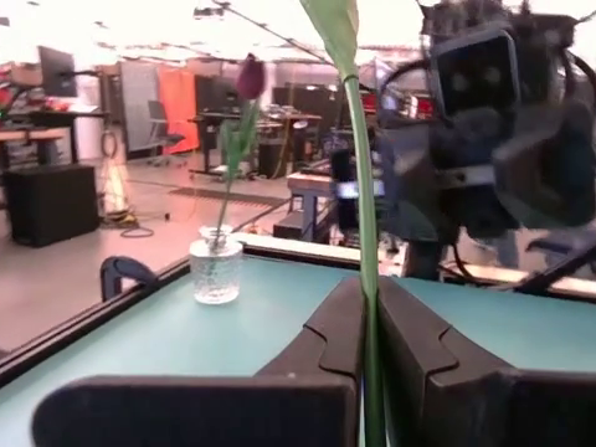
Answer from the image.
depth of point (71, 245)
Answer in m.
3.31 m.
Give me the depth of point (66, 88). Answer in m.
3.96 m.
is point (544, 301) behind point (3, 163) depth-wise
No.
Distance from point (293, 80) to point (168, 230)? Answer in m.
2.43 m.
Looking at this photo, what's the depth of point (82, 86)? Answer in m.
4.10 m.
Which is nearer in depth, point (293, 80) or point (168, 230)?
Point (168, 230).
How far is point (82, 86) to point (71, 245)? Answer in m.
1.74 m.
